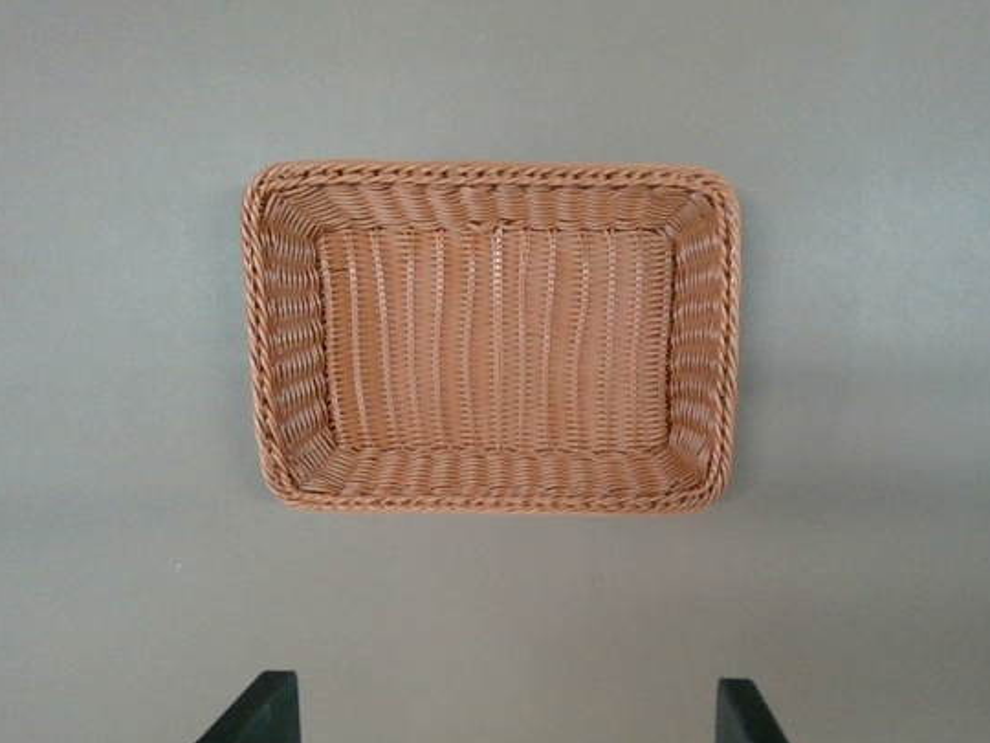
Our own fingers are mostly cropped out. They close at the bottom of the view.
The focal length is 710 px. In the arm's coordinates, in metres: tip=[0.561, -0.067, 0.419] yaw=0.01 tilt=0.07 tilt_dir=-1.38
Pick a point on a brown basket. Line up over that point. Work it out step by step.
Brown basket: pixel (484, 338)
Going straight down, the gripper lands at: (535, 446)
Gap right in the image ≈ -0.038 m
Gap up in the image ≈ 0.087 m
Image right, in the arm's axes = (cos(yaw), sin(yaw)) = (cos(0.01), sin(0.01)) = (1.000, 0.010)
Image up, in the arm's axes = (-sin(yaw), cos(yaw)) = (-0.010, 1.000)
Move = gap right · image right + gap up · image up = -0.038 · (1.000, 0.010) + 0.087 · (-0.010, 1.000) = (-0.039, 0.087) m
Goal = tip + move = (0.561, -0.067) + (-0.039, 0.087) = (0.522, 0.020) m
Distance to move = √((-0.039)² + 0.087²) = 0.095 m
Lined up before moving (within 0.02 m)? 0.095 ≥ 0.02, so no
